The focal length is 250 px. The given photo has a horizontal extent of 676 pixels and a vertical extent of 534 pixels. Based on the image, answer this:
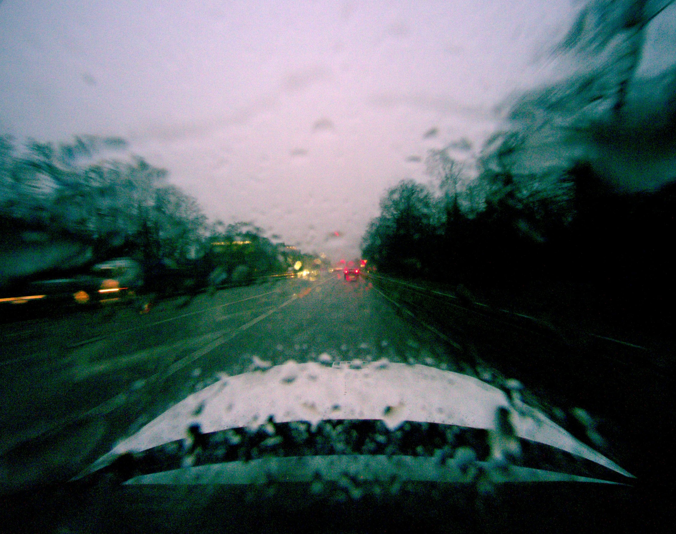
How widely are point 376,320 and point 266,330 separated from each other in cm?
311

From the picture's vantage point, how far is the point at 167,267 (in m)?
31.2

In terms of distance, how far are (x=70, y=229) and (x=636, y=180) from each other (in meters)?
47.2

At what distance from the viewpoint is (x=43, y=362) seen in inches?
190

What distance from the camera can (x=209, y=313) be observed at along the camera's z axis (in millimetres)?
10106

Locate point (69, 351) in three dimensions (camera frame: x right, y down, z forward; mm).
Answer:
(-5867, 1818, 5430)

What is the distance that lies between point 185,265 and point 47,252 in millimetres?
12278

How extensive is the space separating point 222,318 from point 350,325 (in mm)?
4553

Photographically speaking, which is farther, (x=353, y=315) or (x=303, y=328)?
(x=353, y=315)

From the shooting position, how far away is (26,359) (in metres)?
4.89

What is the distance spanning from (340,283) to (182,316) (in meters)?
19.2

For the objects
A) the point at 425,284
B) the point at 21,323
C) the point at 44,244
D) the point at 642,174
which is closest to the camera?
the point at 642,174

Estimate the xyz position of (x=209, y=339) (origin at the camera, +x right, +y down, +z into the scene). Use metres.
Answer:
(-3.06, 1.68, 5.80)

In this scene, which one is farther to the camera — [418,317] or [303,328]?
[418,317]

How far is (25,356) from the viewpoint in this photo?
521 cm

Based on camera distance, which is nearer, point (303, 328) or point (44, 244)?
point (303, 328)

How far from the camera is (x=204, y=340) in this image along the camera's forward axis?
577 cm

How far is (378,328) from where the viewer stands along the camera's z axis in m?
6.35

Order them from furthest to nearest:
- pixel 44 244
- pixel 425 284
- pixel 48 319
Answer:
1. pixel 44 244
2. pixel 425 284
3. pixel 48 319

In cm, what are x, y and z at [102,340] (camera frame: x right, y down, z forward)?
(-584, 181, 615)

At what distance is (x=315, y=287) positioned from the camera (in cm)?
2048

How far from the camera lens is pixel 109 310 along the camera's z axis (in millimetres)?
14039

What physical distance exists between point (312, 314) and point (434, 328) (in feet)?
13.5
